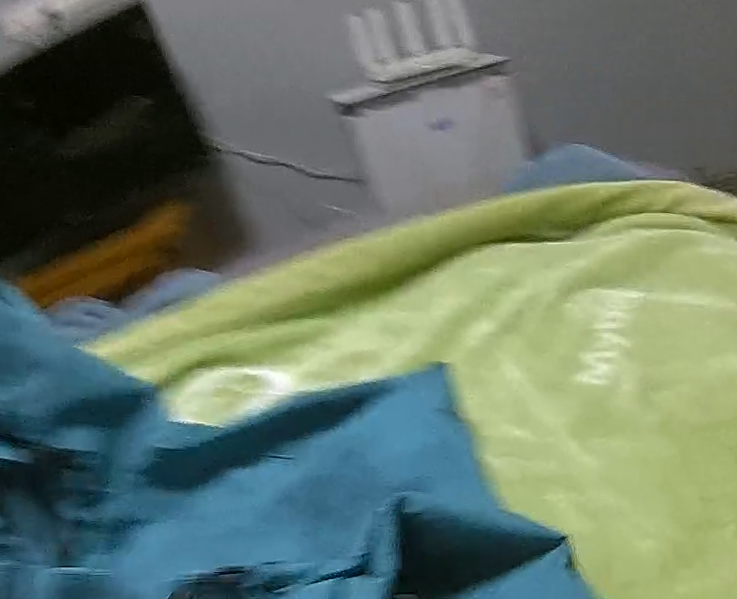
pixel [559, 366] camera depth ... 46 centimetres
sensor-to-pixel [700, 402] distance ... 38 centimetres
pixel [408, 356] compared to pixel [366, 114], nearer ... pixel [408, 356]
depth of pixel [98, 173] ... 175 centimetres
